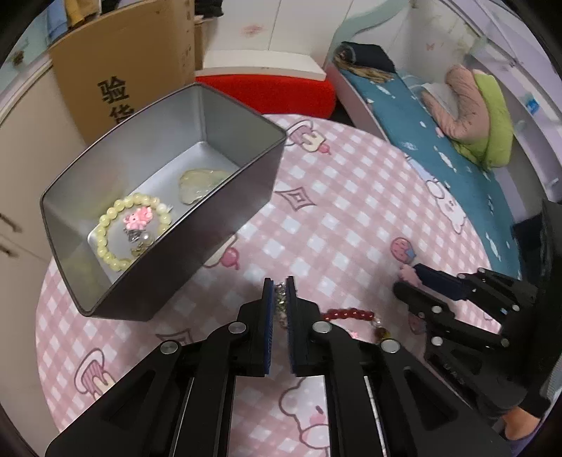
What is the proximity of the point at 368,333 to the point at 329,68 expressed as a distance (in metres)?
1.441

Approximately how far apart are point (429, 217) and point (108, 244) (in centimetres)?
31.8

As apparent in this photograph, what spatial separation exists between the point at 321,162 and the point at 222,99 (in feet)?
0.371

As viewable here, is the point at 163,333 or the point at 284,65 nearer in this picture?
the point at 163,333

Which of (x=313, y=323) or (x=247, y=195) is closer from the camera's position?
(x=313, y=323)

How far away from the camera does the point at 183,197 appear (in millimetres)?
158

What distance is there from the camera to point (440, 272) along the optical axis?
14.8 centimetres

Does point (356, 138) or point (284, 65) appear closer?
point (356, 138)

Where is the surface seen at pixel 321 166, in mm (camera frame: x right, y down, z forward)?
(43, -66, 200)

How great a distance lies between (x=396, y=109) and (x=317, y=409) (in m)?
1.200

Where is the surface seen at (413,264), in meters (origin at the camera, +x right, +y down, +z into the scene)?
(0.131, 0.029, 0.177)

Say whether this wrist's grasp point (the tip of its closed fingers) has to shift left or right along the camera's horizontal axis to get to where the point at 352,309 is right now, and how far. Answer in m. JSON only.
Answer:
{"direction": "right", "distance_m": 0.057}

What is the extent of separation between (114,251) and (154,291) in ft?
0.223

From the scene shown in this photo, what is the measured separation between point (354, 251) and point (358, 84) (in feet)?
3.669

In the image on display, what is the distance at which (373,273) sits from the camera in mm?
166

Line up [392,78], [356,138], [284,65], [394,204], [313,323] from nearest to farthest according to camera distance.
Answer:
[313,323] < [394,204] < [356,138] < [284,65] < [392,78]

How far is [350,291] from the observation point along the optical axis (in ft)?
0.515

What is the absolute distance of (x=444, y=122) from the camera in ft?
2.882

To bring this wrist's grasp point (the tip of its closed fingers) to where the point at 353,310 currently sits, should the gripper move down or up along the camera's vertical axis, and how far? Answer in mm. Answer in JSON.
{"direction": "down", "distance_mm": 22}

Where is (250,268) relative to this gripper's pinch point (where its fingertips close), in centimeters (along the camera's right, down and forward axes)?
(-1.8, -1.1, 2.1)

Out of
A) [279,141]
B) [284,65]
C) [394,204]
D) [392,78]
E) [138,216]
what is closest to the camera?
[279,141]

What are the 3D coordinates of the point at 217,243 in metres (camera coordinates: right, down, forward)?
(-0.040, 0.006, 0.144)

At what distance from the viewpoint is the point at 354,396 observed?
43mm

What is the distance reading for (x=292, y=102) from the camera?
3.346ft

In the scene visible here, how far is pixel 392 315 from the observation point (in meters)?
0.155

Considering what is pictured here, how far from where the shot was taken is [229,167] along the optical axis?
181 millimetres

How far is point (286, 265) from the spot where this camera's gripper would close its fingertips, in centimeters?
2.9
